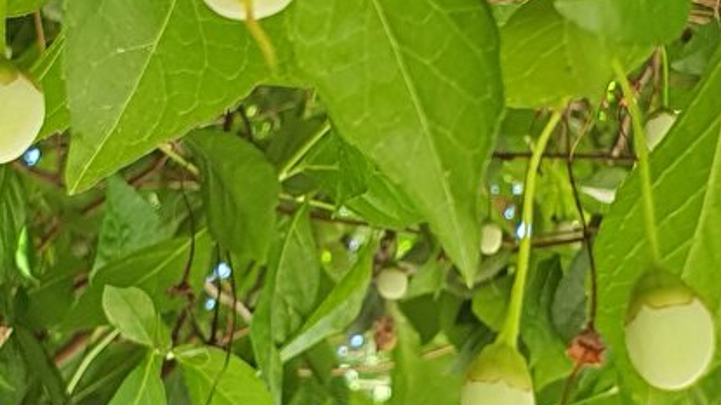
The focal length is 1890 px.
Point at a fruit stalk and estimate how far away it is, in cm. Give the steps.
Pixel: (529, 230)
Endpoints: (508, 345), (551, 112)
Size in pixels = sqrt((551 - 508)^2 + (345 - 112)^2) = 237 px
Actual size: about 2.2 cm
Depth = focal length * actual size / size in pixels = 1890 * 2.2 / 237 = 17.5 cm
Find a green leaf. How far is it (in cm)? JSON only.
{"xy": [396, 44], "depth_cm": 15.4}
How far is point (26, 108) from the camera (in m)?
0.170
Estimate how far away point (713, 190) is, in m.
0.168
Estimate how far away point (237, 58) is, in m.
0.165
